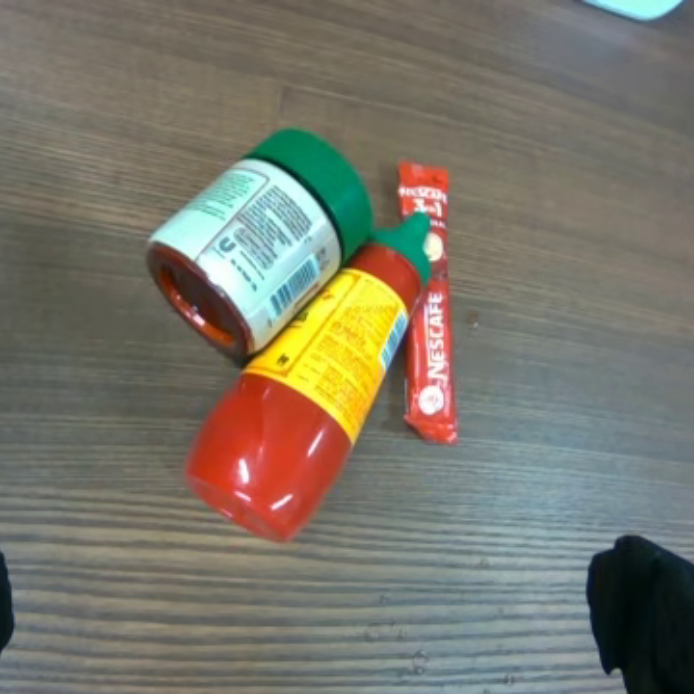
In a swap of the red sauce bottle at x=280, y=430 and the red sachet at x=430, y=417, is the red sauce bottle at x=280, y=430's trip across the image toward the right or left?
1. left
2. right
2
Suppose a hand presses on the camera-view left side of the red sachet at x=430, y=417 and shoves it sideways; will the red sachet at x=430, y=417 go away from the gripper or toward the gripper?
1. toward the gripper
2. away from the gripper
2
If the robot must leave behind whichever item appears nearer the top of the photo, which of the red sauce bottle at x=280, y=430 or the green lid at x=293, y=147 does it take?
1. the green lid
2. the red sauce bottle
2
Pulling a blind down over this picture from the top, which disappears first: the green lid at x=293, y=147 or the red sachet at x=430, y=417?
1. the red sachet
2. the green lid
2
